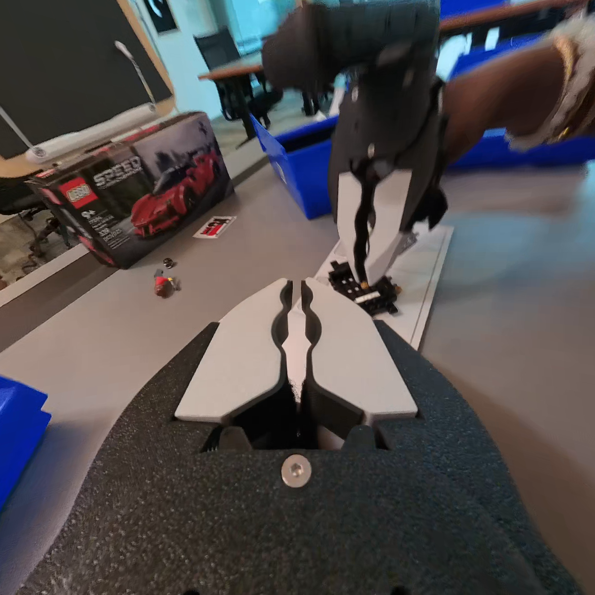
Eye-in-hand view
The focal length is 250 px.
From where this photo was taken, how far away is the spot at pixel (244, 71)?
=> 1939 millimeters.
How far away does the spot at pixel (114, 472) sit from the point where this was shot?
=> 54 millimeters.
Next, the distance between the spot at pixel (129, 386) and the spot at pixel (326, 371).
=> 255 millimeters.
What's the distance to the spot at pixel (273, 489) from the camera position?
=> 47 millimeters.
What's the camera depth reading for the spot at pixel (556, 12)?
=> 1119 millimeters.
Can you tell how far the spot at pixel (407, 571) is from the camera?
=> 38 millimeters.
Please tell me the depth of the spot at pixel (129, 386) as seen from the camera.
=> 248 millimeters.
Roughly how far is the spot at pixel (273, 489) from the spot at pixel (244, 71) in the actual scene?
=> 2639 millimeters.
